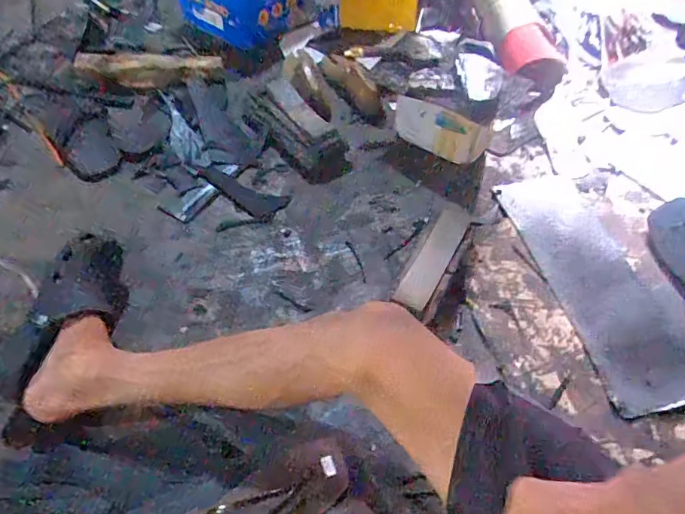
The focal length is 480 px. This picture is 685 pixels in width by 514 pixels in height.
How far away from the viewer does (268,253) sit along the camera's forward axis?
84.1 centimetres

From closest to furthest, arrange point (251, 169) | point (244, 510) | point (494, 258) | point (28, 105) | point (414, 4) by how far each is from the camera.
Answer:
1. point (244, 510)
2. point (494, 258)
3. point (251, 169)
4. point (28, 105)
5. point (414, 4)

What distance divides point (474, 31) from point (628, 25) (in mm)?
345

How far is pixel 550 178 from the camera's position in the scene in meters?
0.908

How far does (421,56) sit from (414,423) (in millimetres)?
681

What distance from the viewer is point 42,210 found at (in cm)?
96.9

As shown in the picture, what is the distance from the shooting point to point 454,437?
0.509 meters

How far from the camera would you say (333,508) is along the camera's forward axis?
1.962 feet

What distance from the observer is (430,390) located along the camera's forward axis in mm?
526

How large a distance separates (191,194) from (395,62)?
448mm

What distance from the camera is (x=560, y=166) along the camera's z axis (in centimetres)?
91.6

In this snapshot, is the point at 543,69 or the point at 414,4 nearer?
the point at 543,69

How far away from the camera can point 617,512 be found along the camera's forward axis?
323 mm

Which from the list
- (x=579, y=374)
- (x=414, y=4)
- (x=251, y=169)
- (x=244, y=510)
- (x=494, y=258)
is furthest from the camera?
(x=414, y=4)

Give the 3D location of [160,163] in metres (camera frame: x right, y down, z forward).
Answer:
(-0.345, -0.179, 0.951)

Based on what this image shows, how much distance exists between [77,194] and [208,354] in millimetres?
530

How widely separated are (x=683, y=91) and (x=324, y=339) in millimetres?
988

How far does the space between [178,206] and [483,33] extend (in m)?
0.871

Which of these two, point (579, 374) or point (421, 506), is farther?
point (579, 374)

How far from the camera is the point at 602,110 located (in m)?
0.991

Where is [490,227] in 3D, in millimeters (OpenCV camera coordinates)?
(260, -53, 837)

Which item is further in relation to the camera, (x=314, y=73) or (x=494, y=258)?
(x=314, y=73)

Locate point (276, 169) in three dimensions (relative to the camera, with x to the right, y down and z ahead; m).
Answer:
(-0.127, -0.169, 0.953)
